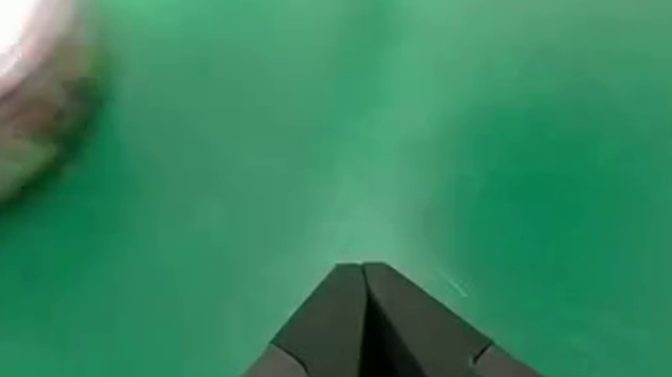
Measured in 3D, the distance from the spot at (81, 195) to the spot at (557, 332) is 99 mm.
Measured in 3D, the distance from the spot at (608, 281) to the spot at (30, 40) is 119 mm.
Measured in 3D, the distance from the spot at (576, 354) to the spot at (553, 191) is 36 mm.
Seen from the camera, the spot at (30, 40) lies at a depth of 111 mm.
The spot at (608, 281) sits 129 mm from the camera.
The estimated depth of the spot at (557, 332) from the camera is 123 mm.
